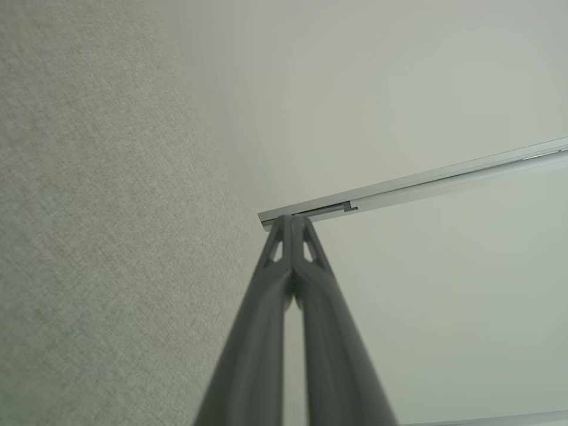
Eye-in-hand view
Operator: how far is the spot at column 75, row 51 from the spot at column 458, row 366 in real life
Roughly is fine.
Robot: 1.11 m
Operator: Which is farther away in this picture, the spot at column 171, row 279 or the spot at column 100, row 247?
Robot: the spot at column 171, row 279
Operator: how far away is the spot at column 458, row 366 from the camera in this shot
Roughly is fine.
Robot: 0.86 m
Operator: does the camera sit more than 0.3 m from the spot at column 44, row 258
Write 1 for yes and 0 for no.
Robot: 0
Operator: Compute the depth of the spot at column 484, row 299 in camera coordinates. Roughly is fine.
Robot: 0.77 m
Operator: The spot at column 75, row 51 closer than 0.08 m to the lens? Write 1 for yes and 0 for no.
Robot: 0
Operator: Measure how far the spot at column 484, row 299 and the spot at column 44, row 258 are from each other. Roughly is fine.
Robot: 0.94 m
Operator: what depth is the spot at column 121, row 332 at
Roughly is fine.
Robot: 0.18 m
